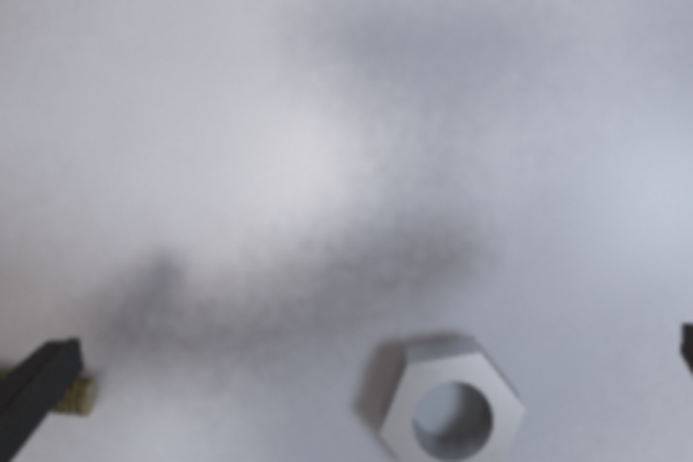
Q1. Give the lateral move that would center the gripper on the nut.
A1. About 1.7 centimeters right, I think.

Q2. Would moving the gripper 10 centimeters in its pointing direction leave it still before the nut? Return a boolean.
A2. false

